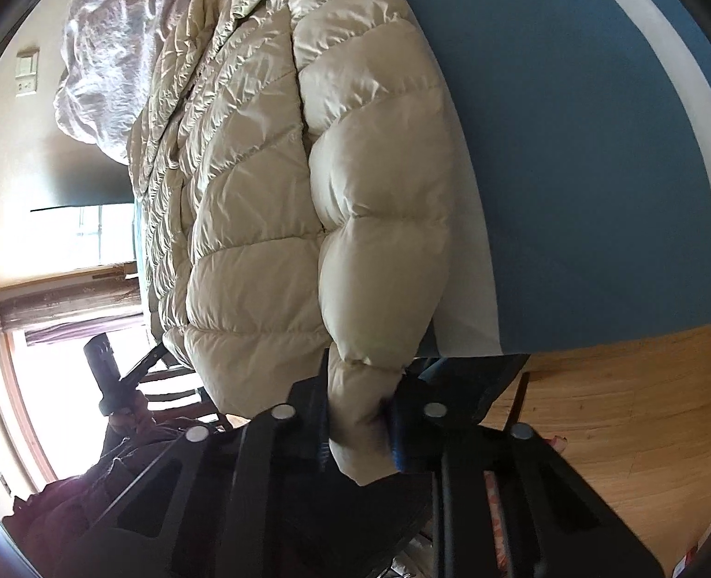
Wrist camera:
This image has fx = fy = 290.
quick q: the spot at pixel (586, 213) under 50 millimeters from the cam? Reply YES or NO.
NO
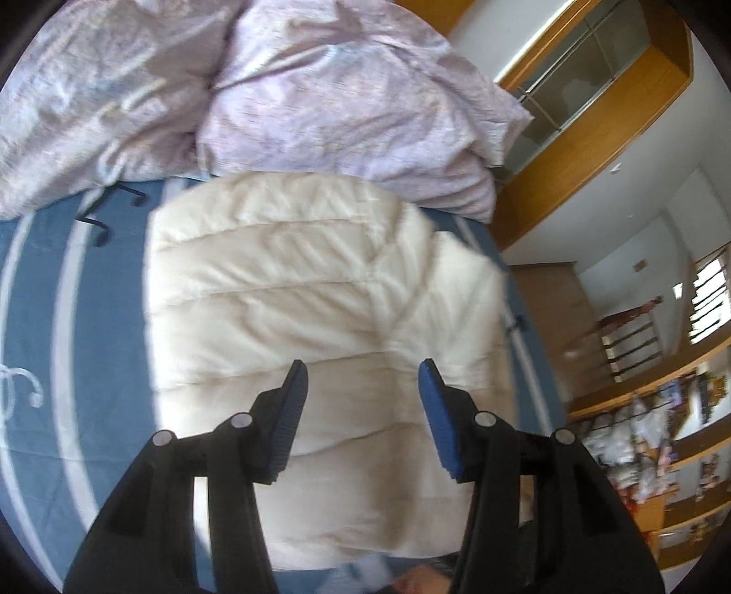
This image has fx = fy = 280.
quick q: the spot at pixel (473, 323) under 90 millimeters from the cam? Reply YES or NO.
NO
